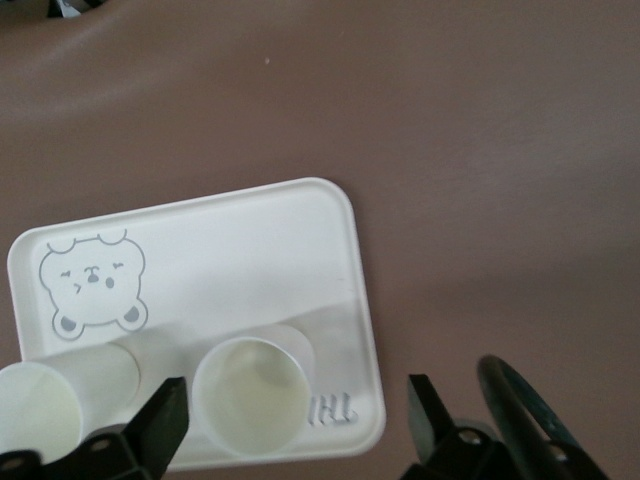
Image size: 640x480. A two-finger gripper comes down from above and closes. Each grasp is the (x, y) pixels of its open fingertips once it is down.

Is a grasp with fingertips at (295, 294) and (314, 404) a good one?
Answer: No

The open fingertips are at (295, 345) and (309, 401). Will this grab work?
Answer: No

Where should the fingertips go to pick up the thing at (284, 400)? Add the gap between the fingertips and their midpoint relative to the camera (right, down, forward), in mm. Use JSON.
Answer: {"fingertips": [[292, 318], [313, 427]], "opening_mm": 89, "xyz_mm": [-16, 105, 308]}

